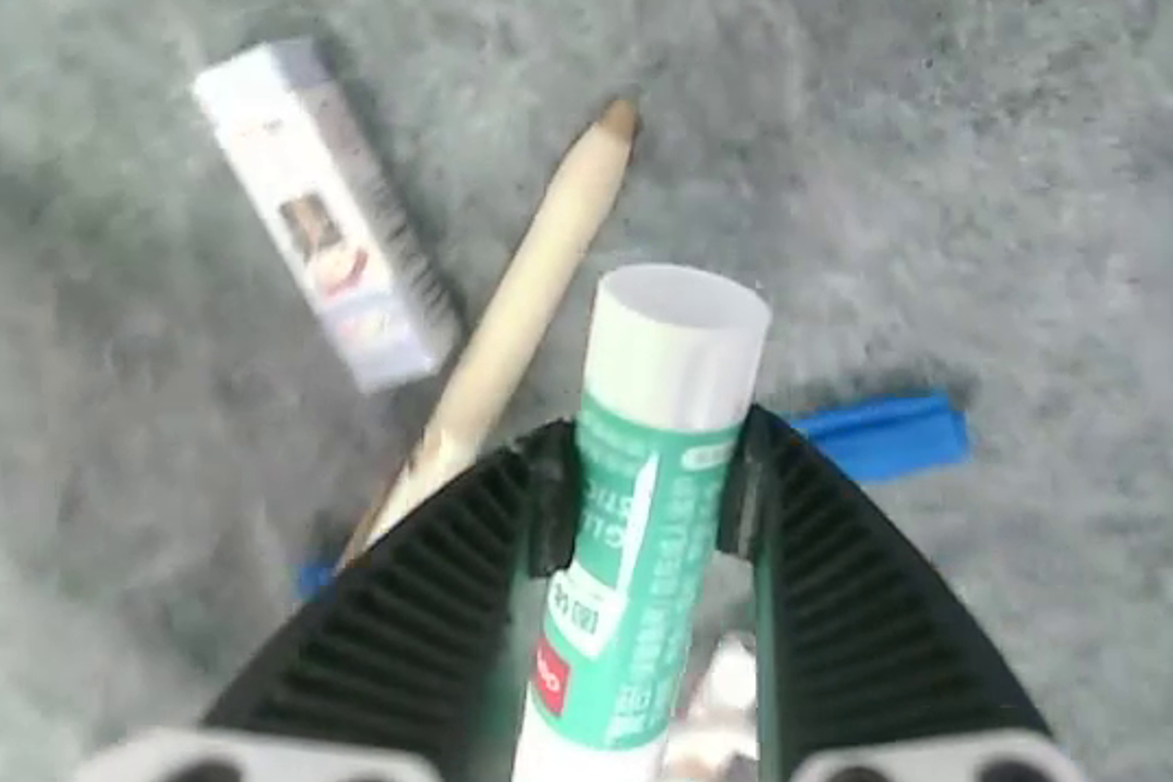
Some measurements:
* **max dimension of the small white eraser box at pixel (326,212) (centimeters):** 6.1
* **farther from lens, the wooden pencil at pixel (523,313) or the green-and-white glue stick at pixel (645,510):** wooden pencil
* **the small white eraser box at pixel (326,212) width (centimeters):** 2.1
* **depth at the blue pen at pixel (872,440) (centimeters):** 18.2
